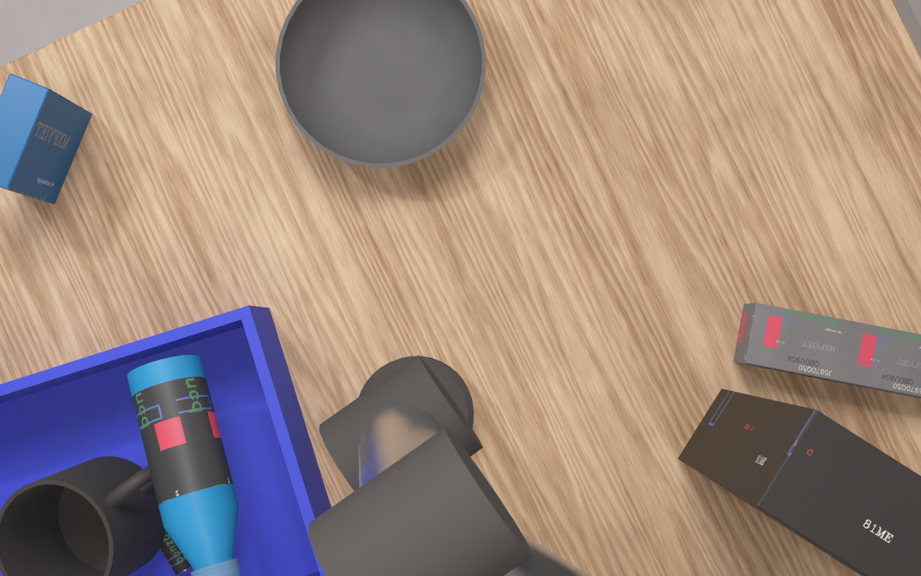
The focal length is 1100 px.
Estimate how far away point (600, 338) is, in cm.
80.2
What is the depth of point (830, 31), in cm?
81.0
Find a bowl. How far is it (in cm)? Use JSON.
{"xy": [380, 75], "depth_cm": 80.8}
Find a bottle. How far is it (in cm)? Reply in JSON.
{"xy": [187, 461], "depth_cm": 69.1}
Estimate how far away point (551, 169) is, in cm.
80.8
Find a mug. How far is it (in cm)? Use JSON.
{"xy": [74, 526], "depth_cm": 79.0}
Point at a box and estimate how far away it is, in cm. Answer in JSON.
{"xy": [37, 138], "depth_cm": 74.0}
